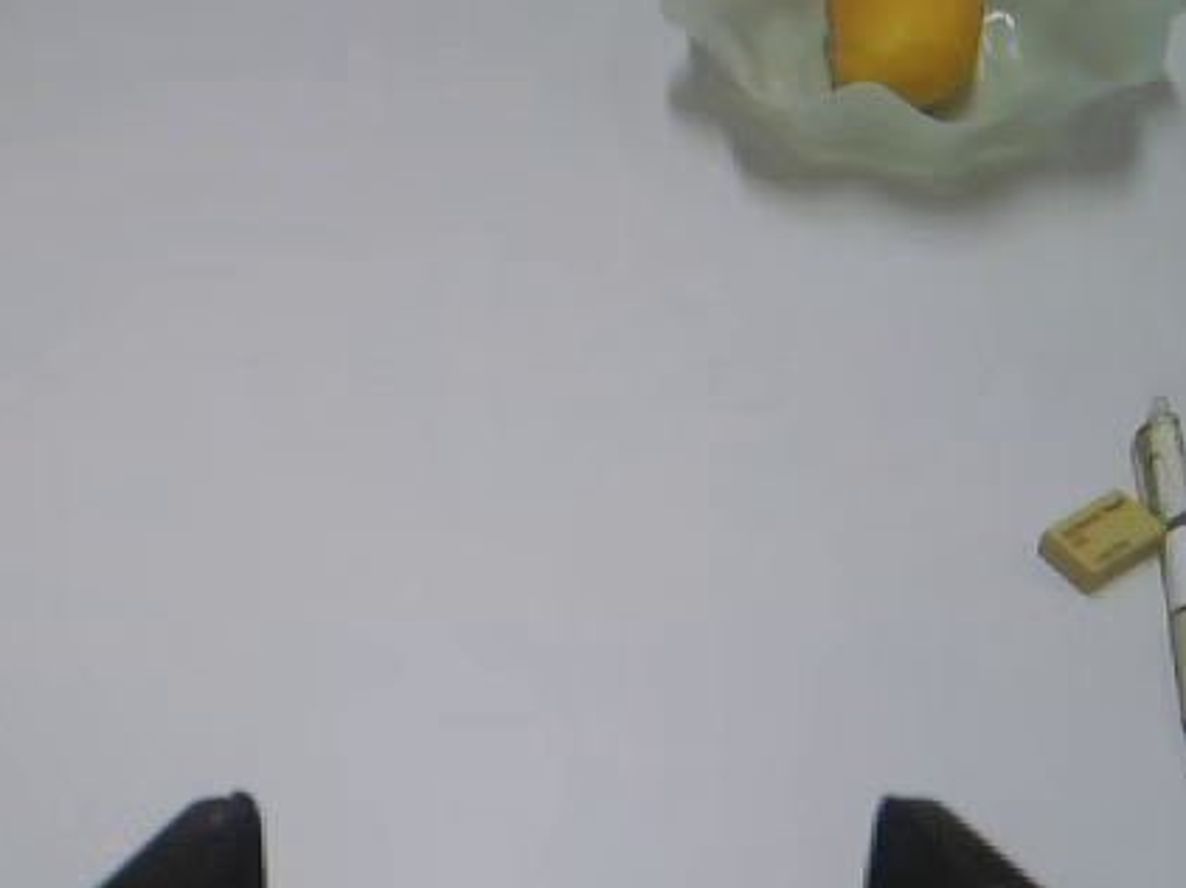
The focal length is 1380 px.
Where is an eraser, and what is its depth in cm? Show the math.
Pixel: (1111, 535)
Edge pixels: (1056, 569), (1147, 511)
Apparent size = √((1147 - 1056)² + (569 - 511)²) = 108 px
Physical size ≈ 3.4 cm
Depth = focal length · physical size / apparent size = 1380 · 3.4 / 108 = 43.4 cm
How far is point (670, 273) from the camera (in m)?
0.533
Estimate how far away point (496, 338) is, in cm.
51.3
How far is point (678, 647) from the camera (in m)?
0.418
